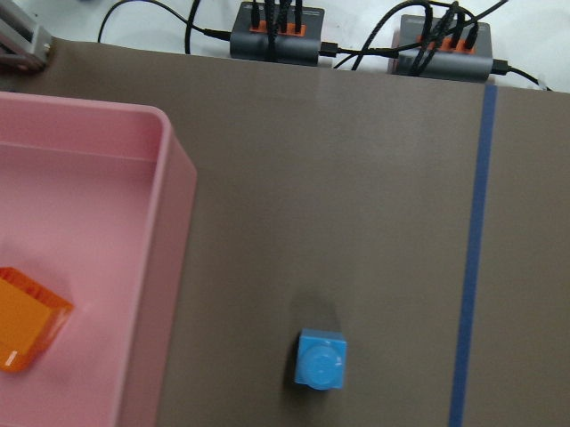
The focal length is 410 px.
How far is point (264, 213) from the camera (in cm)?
32.9
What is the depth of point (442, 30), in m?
0.366
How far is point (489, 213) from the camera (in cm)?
32.2
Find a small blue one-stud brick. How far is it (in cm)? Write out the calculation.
Pixel: (321, 355)
Edge pixels: (298, 357), (344, 362)
Apparent size = sqrt((344 - 298)**2 + (362 - 357)**2) = 46 px
Physical size ~ 3.0 cm
Distance from the camera = focal length * physical size / apparent size = 410 * 3.0 / 46 = 26.7 cm
